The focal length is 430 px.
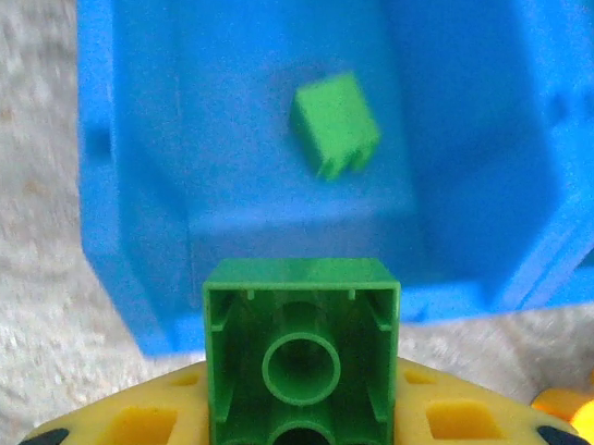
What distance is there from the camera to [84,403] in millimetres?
209

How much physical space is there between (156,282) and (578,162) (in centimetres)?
14.3

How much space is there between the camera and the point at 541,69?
13.6 cm

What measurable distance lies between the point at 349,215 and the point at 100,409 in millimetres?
179

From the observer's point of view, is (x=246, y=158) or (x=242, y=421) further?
(x=246, y=158)

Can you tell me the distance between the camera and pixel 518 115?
145mm

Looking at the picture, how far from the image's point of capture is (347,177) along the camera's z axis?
23.8 cm

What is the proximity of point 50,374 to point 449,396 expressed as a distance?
0.686ft

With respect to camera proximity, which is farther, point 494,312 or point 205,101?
point 205,101

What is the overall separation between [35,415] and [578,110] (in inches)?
10.39

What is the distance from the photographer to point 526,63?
139mm

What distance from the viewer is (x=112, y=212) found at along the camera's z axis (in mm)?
118

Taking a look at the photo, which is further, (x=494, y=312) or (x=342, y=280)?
(x=494, y=312)

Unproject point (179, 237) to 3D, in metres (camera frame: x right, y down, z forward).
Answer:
(-0.055, 0.007, 0.199)

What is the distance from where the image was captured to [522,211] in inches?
5.85

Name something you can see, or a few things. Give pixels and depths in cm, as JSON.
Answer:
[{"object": "loose green brick", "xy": [334, 125], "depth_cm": 21.0}, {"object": "held green brick", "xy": [301, 332], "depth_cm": 7.1}]

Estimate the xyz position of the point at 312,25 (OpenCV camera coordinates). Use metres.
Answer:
(0.009, -0.117, 0.254)

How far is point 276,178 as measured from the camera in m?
0.235
